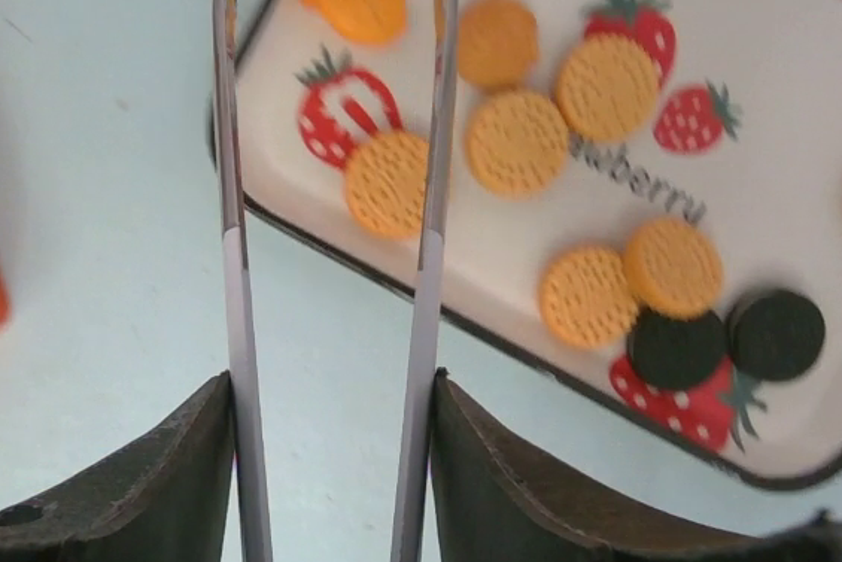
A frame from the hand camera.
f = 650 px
> For the longest reach from an image edge to the dark cookie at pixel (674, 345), should the arm enter from the right or left edge?
(A) left
(B) right
(A) left
> If this image were split down the middle into two tiles, which tile would hold the dark cookie, left or right?
(A) right
(B) left
(A) right
